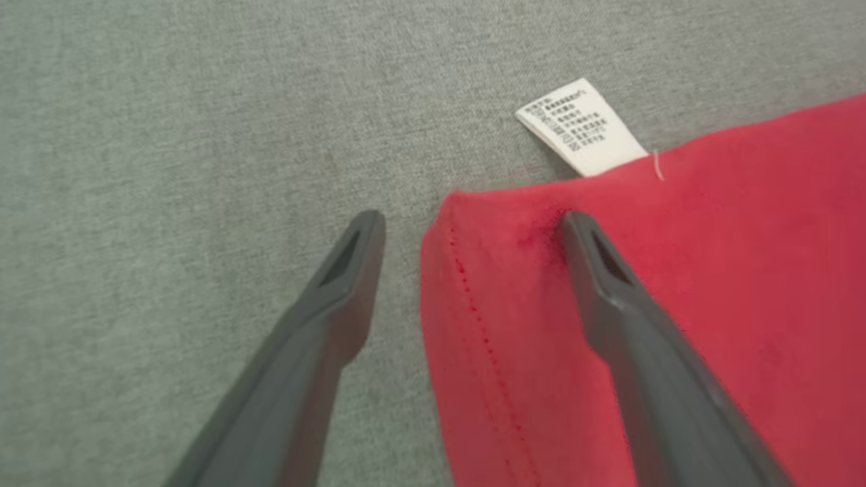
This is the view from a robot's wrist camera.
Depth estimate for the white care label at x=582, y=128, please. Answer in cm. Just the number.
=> 12.9
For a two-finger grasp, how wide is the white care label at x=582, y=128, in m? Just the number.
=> 0.029
